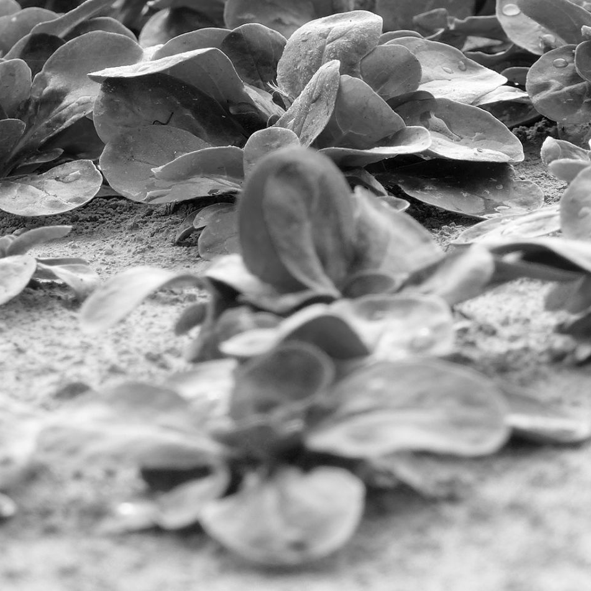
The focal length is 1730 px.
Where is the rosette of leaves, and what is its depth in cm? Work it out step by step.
Position in the image: (293, 441)
Opposite edges: (71, 455), (581, 422)
Span in the image = √((581 - 71)² + (455 - 422)²) = 511 px
True span ≈ 12.1 cm
Distance from the camera = focal length · true span / span in the image = 1730 · 12.1 / 511 = 41.0 cm
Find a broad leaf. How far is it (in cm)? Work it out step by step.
Position in the image: (412, 412)
Opposite edges: (311, 427), (504, 408)
Span in the image = √((504 - 311)² + (427 - 408)²) = 194 px
True span ≈ 4.6 cm
Distance from the camera = focal length · true span / span in the image = 1730 · 4.6 / 194 = 41.0 cm
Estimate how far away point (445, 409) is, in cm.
40.5
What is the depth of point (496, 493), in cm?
41.6
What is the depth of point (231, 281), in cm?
47.1
